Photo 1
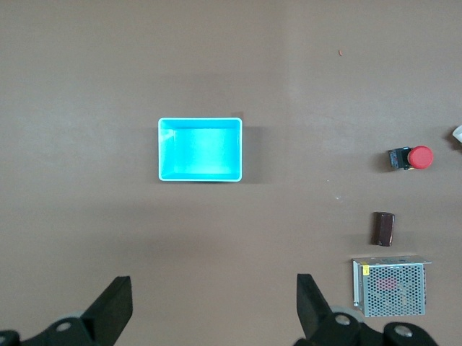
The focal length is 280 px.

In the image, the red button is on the right.
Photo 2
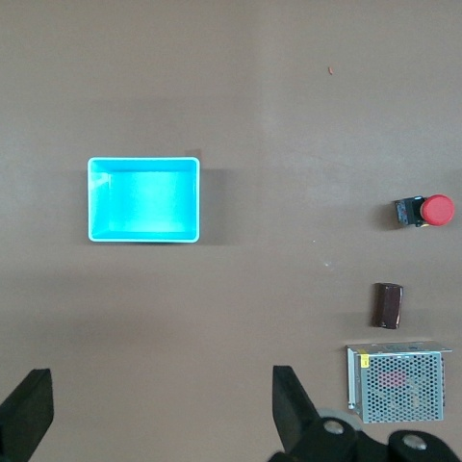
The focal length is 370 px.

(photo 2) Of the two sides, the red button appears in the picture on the right.
